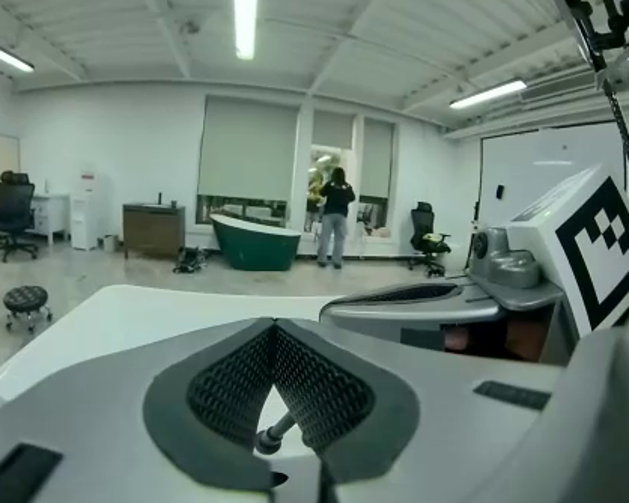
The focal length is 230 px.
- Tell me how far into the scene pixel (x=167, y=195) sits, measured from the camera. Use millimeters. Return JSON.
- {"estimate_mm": 2928}
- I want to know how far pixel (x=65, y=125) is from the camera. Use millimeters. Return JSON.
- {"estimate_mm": 1960}
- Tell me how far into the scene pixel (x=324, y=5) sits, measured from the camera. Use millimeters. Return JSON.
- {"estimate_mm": 1397}
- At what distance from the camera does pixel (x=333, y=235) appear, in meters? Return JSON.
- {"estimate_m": 3.530}
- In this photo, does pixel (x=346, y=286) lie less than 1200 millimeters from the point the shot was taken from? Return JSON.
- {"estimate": false}
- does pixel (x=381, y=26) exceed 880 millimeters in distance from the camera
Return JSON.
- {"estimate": true}
